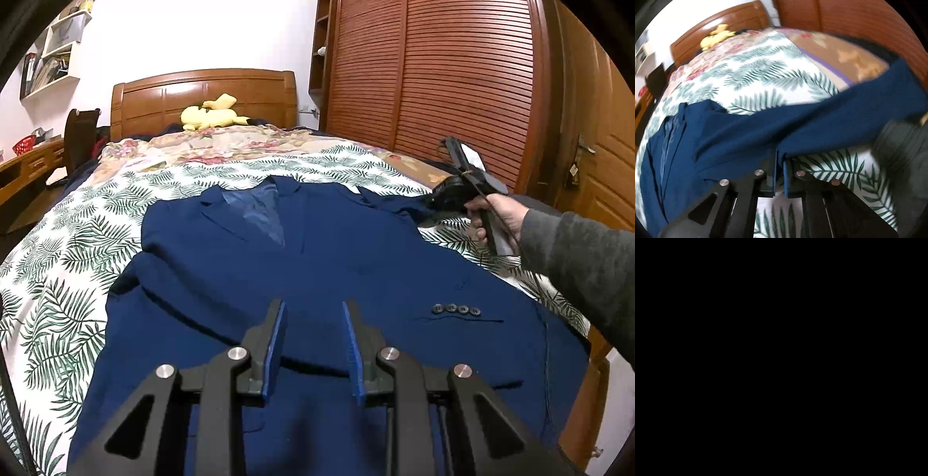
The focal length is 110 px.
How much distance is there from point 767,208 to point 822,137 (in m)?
0.107

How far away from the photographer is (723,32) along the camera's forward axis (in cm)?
90.8

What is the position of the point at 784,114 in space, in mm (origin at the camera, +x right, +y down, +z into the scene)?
(9, -11, 165)

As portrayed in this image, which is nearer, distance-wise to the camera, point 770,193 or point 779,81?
point 770,193

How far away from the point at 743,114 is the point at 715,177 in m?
0.121

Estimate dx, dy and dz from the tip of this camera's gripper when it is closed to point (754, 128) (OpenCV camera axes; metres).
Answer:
(-0.034, -0.027, 0.027)

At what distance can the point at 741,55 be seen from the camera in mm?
452

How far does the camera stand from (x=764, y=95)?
220 millimetres

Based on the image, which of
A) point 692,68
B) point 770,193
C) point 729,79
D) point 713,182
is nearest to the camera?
point 770,193

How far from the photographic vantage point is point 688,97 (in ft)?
1.170

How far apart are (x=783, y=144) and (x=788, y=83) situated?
0.139 metres

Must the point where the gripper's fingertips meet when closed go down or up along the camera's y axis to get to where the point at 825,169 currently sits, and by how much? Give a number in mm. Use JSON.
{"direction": "down", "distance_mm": 21}

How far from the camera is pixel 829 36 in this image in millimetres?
280

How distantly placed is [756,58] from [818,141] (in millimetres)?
366

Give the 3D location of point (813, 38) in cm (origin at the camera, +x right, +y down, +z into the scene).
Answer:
(12.2, -28.7, 29.6)

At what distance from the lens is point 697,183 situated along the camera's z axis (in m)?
0.113

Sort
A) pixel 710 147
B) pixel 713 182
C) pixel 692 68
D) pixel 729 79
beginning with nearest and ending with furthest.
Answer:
1. pixel 713 182
2. pixel 710 147
3. pixel 729 79
4. pixel 692 68

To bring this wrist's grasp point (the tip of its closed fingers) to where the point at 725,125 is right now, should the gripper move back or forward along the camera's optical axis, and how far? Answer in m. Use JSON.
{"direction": "forward", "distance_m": 0.043}

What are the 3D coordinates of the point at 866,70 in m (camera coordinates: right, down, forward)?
(0.190, -0.111, 0.170)

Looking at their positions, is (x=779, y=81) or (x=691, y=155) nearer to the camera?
(x=691, y=155)

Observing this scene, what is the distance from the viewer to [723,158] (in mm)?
131

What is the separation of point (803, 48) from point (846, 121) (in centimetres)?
27.9

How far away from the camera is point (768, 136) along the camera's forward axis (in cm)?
13.5

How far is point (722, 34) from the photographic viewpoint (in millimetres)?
904

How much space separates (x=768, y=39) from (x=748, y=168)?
55.5 cm

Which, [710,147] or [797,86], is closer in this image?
[710,147]

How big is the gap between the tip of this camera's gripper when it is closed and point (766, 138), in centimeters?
2.3
